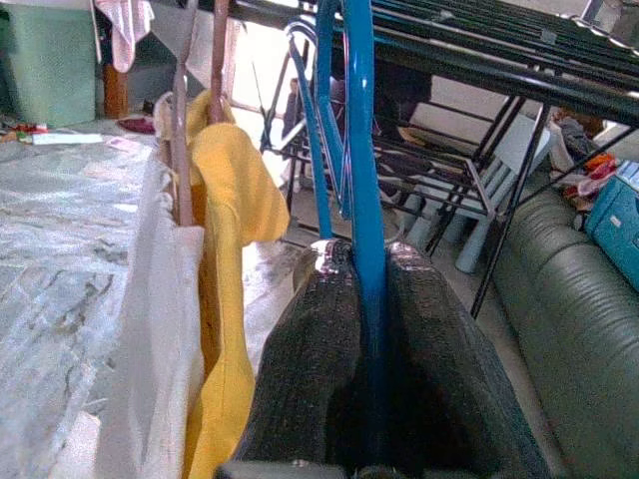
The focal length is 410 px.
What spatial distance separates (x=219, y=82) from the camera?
10.90 inches

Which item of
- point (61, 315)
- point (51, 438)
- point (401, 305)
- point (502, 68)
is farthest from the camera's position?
point (61, 315)

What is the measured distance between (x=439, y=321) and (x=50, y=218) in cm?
152.8

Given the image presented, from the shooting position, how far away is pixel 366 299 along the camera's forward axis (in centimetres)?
7.5

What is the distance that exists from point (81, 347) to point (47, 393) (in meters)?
0.120

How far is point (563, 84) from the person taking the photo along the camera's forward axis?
283mm

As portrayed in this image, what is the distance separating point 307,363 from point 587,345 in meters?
1.093

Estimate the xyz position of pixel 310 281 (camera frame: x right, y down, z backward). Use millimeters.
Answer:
(-2, 9, -75)

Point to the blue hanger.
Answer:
(351, 131)

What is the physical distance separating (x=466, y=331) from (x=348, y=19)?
0.067 metres

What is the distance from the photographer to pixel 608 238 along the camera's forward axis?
1064 millimetres

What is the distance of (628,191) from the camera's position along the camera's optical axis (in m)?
1.035

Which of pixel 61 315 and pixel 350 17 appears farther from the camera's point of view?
pixel 61 315

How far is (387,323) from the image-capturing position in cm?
7.2

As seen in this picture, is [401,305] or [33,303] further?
[33,303]

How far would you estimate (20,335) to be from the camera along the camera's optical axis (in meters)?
0.931

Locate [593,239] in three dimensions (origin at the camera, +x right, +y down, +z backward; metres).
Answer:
(0.768, 0.011, -1.130)

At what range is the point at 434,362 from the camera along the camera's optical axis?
0.193 ft
